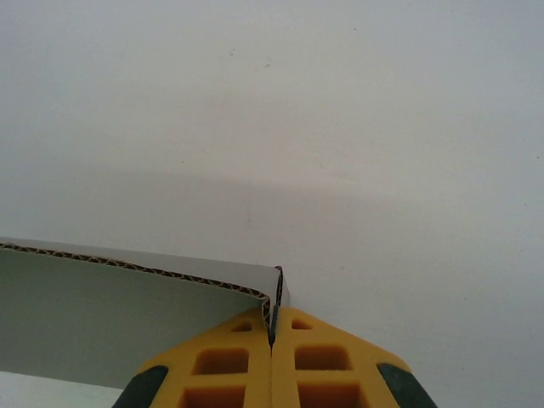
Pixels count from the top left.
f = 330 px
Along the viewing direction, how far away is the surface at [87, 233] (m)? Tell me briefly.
Somewhere near 0.227 metres.

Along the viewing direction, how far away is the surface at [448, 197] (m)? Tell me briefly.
Somewhere near 0.228 metres.

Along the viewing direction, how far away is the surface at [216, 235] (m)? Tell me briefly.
Somewhere near 0.223 metres.

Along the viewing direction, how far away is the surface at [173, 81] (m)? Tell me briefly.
Somewhere near 0.286 metres.

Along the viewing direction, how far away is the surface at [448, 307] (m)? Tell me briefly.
Somewhere near 0.198 metres.

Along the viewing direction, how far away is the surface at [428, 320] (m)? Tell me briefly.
Somewhere near 0.195 metres.

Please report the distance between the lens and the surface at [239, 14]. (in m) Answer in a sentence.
The surface at [239, 14] sits about 0.321 metres away.

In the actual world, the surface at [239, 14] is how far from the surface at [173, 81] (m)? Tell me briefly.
~0.101 metres

